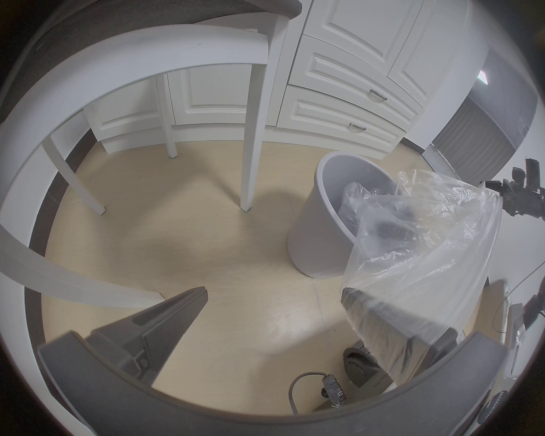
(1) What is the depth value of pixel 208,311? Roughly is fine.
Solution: 28 cm
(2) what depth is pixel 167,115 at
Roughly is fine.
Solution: 34 cm
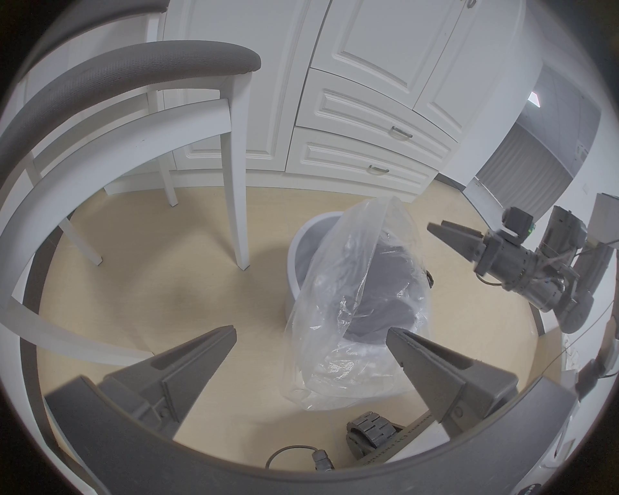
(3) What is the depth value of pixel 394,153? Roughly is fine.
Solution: 60 cm
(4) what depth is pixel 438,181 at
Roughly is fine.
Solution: 151 cm
